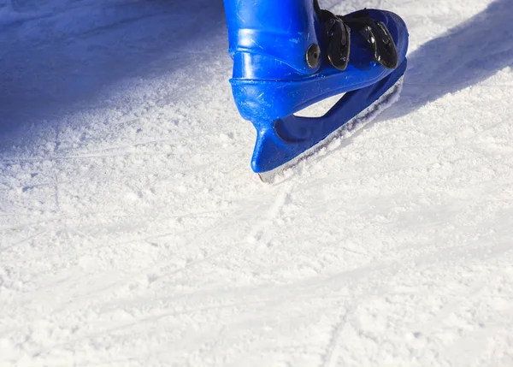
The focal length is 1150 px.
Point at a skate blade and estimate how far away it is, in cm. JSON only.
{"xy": [333, 138], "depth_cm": 151.2}
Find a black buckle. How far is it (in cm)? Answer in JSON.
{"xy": [337, 40], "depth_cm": 143.7}
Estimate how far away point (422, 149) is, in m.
1.469
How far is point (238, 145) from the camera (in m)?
1.536
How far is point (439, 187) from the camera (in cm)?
139.9
